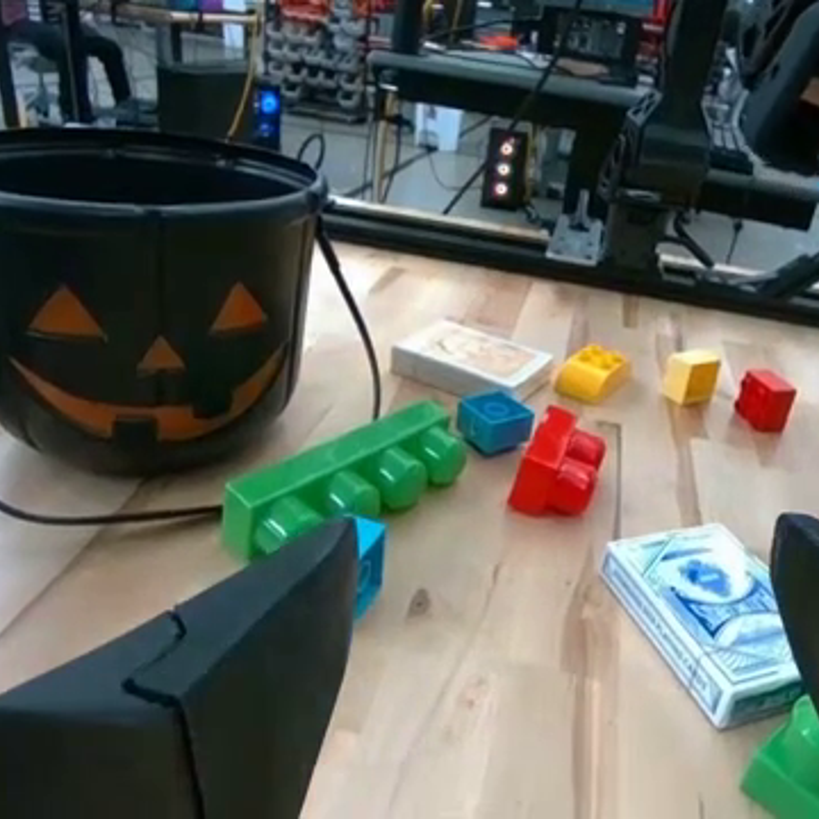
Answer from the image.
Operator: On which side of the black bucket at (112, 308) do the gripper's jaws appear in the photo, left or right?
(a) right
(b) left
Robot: (a)
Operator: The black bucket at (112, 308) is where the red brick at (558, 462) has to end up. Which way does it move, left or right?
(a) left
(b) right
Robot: (a)
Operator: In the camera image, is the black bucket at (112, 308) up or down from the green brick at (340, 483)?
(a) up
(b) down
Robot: (a)
